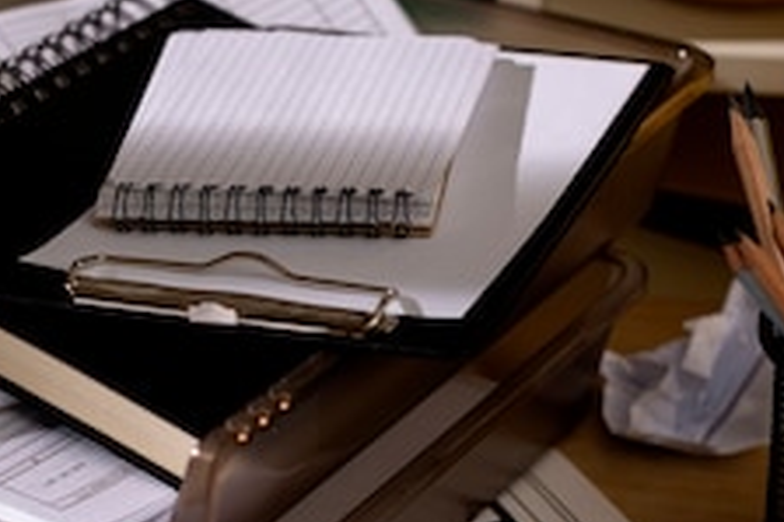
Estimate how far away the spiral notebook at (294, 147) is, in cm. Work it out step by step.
Edge pixels: (95, 217), (495, 51)
Physical span: about 15.7 cm
Apparent span = sqrt((495 - 95)^2 + (217 - 51)^2) = 433 px
Focal length: about 2690 px
Distance = focal length * physical span / apparent span = 2690 * 15.7 / 433 = 97.5 cm
